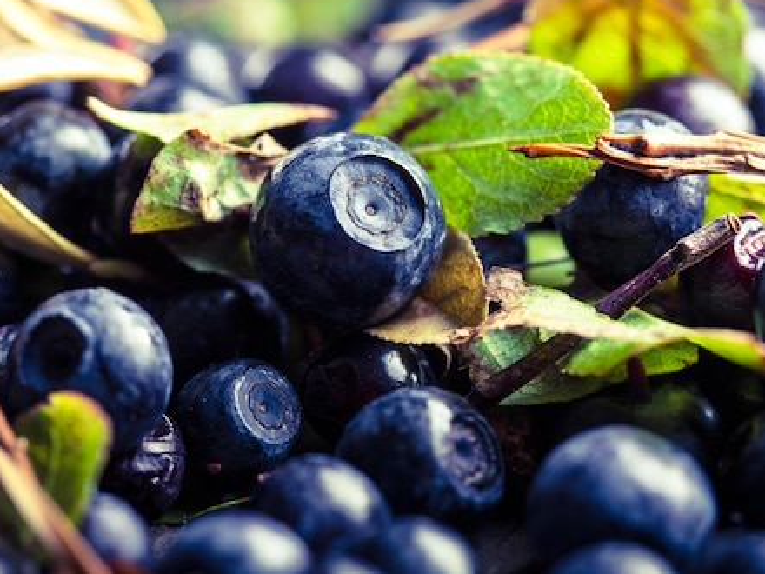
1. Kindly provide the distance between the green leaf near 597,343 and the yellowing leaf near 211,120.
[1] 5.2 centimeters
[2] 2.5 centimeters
[2] 2.5 centimeters
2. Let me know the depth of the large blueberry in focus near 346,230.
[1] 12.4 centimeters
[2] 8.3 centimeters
[2] 8.3 centimeters
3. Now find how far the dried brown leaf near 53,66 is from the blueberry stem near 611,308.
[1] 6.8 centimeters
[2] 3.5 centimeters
[2] 3.5 centimeters
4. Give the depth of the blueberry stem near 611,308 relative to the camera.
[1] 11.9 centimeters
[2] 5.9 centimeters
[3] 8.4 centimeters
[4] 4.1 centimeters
[3] 8.4 centimeters
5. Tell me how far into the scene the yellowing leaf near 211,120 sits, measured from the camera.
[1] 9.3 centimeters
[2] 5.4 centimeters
[1] 9.3 centimeters
